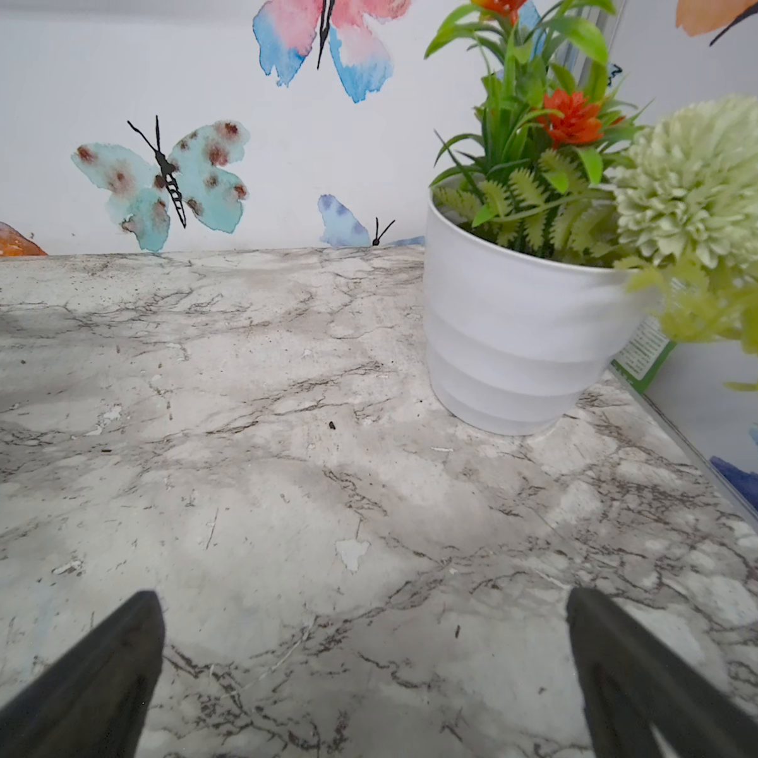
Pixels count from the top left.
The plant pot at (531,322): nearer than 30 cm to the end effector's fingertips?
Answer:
yes
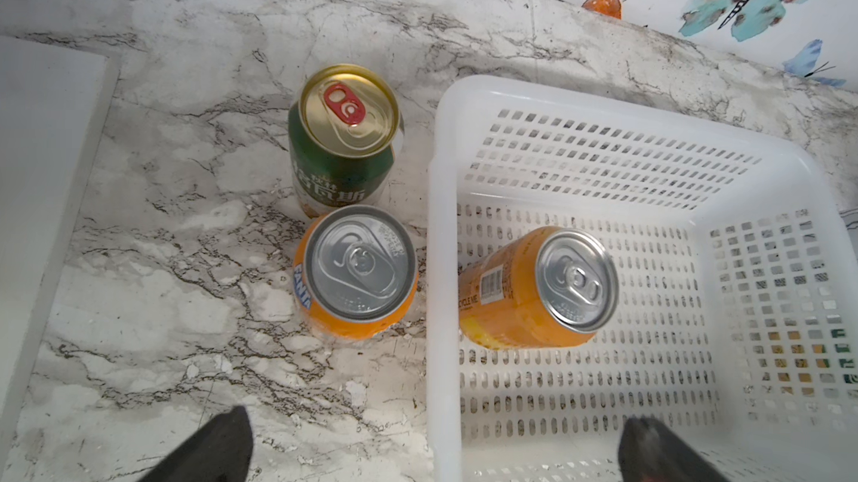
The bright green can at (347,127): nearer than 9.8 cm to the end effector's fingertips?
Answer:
no
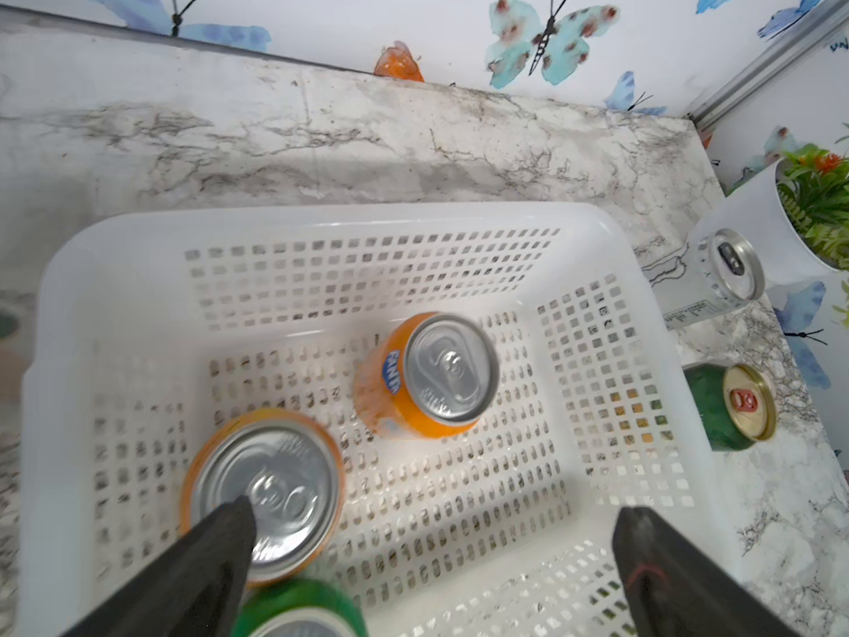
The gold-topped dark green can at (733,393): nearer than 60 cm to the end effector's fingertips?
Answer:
yes
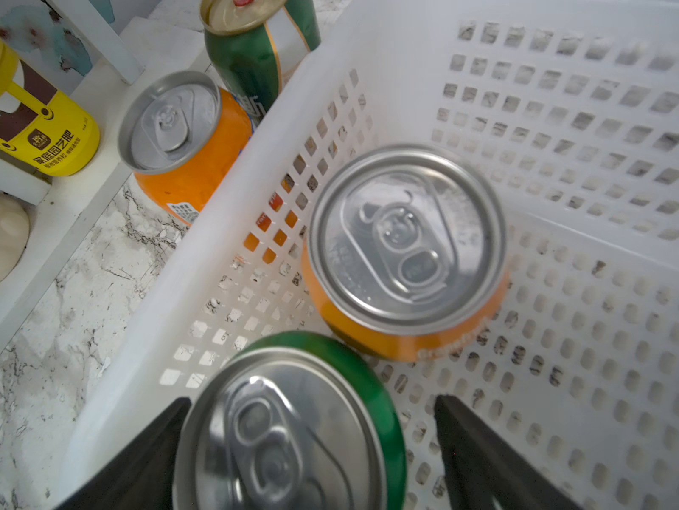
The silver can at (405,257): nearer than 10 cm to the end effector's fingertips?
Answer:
yes
